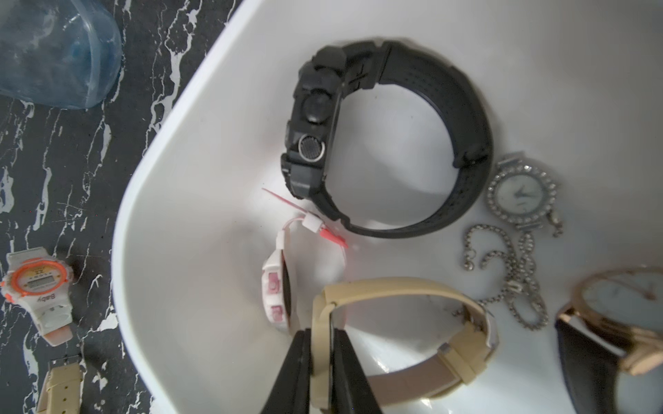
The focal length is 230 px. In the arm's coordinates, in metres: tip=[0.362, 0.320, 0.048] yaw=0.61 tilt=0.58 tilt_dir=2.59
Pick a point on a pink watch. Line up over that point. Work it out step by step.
Pink watch: at (275, 286)
Spot straight below the gripper: (324, 341)
Offset right in the image: about -0.021 m
Offset up in the image: about 0.020 m
Image right, in the arm's axes = (cos(yaw), sin(yaw)) = (cos(0.61), sin(0.61)) = (0.820, 0.573)
Image up, in the arm's axes = (-sin(yaw), cos(yaw)) = (-0.573, 0.820)
Move = offset right * image right + offset up * image up = -0.021 * (0.820, 0.573) + 0.020 * (-0.573, 0.820) = (-0.029, 0.004) m
Goal = tip + move = (0.362, 0.320) + (-0.029, 0.004) = (0.333, 0.324) m
Distance to move = sqrt((-0.029)^2 + 0.004^2) = 0.029 m
Already lined up (within 0.02 m)? 0.029 >= 0.02, so no
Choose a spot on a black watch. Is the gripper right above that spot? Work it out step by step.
Black watch: at (466, 118)
Spot straight below the gripper: (324, 341)
Offset right in the image: about 0.059 m
Offset up in the image: about 0.088 m
Image right, in the arm's axes = (cos(yaw), sin(yaw)) = (cos(0.61), sin(0.61)) = (0.820, 0.573)
Image up, in the arm's axes = (-sin(yaw), cos(yaw)) = (-0.573, 0.820)
Move = offset right * image right + offset up * image up = 0.059 * (0.820, 0.573) + 0.088 * (-0.573, 0.820) = (-0.002, 0.106) m
Goal = tip + move = (0.362, 0.320) + (-0.002, 0.106) = (0.360, 0.426) m
Distance to move = sqrt((-0.002)^2 + 0.106^2) = 0.106 m
Lined up (within 0.02 m)? 0.106 >= 0.02, so no
